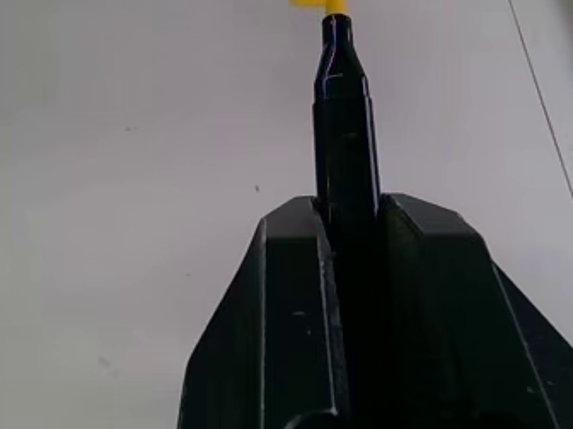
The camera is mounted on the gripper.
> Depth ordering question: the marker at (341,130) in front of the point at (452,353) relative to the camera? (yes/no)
no
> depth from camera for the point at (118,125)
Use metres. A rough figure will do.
0.25 metres from the camera.
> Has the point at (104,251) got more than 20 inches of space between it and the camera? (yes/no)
no
